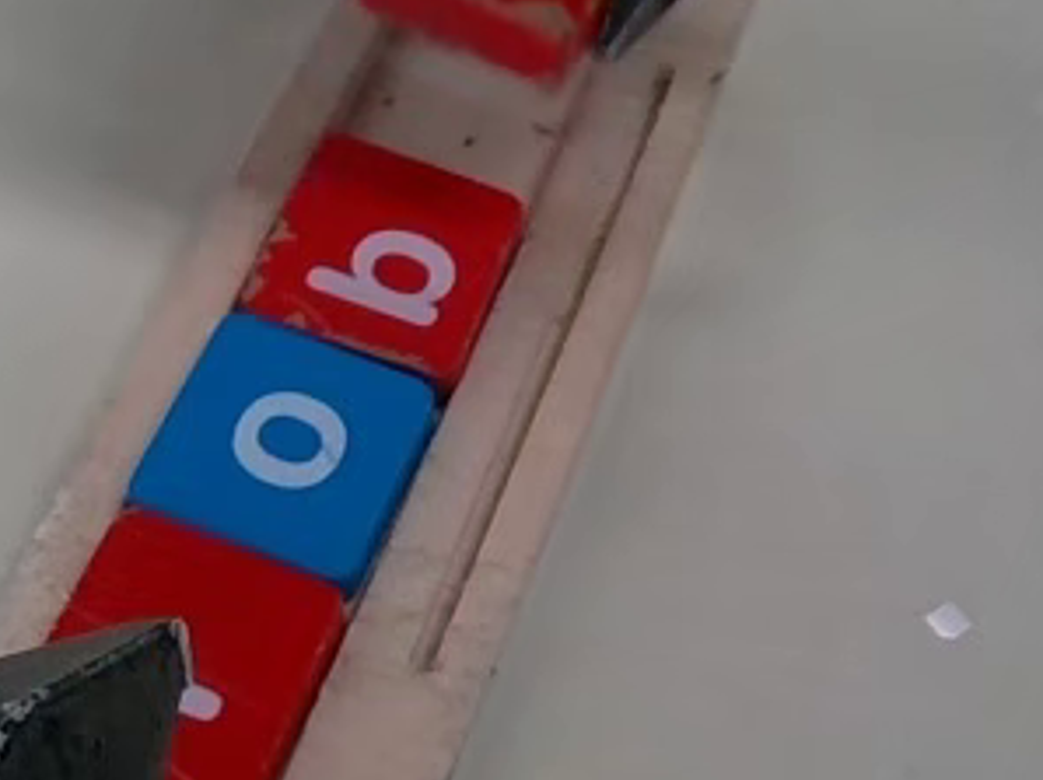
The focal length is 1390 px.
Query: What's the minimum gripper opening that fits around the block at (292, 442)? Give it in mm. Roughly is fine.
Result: around 31 mm
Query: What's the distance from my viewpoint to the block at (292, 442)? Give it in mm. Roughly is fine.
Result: around 175 mm
